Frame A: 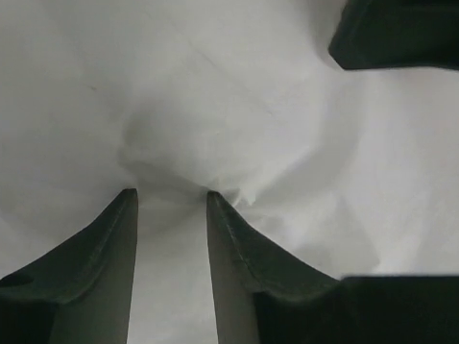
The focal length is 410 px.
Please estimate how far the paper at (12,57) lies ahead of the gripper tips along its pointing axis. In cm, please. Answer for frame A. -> 3.6 cm
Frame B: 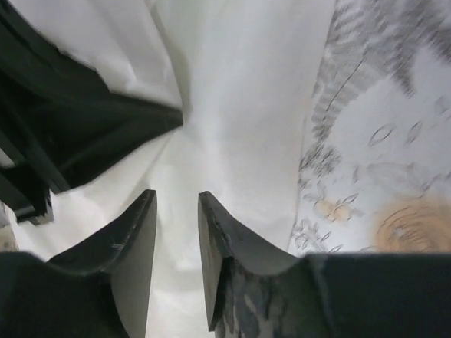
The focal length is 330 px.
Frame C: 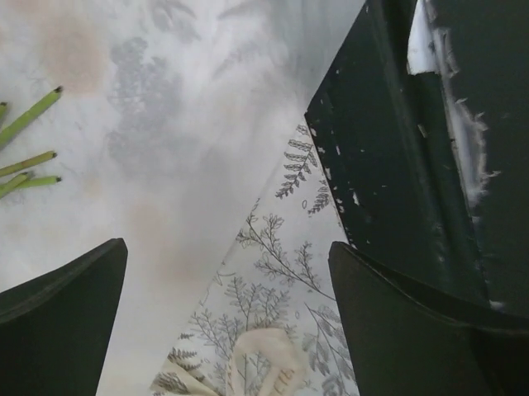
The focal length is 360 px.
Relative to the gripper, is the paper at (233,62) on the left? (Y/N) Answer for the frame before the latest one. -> N
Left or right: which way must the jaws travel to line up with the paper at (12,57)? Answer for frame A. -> Left
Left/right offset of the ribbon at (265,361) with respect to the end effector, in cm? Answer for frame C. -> Right by 2.4 cm
